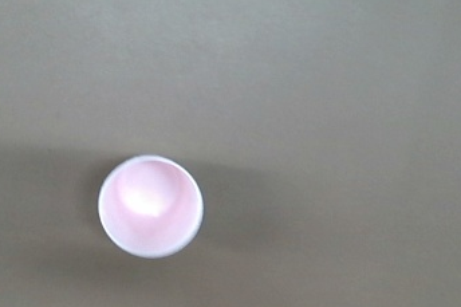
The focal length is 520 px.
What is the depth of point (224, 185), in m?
0.470
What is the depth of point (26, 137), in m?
0.452
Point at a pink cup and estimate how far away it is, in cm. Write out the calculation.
Location: (149, 201)
Edges: (115, 242), (185, 172)
Span in the image = √((185 − 115)² + (242 − 172)²) = 99 px
Real span ≈ 8.1 cm
Depth = focal length × real span / span in the image = 520 × 8.1 / 99 = 42.5 cm
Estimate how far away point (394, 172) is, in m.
0.474
